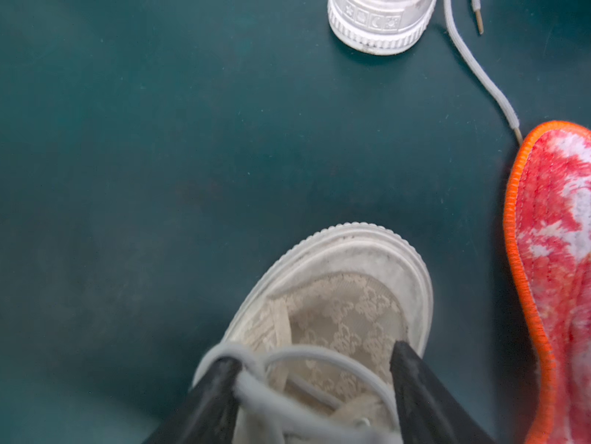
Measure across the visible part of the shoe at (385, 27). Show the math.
Physical size ≈ 7.2 cm
Opposite edges: (331, 27), (425, 27)
Apparent size = 425 − 331 = 94 px
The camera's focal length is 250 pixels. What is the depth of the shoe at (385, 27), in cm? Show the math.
Distance = focal length × physical size ÷ apparent size = 250 × 7.2 ÷ 94 = 19.1 cm
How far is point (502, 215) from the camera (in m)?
0.177
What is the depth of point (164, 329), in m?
0.176
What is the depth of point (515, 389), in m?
0.159
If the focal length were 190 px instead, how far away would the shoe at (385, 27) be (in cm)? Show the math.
Distance = focal length × physical size ÷ apparent size = 190 × 7.2 ÷ 94 = 14.6 cm
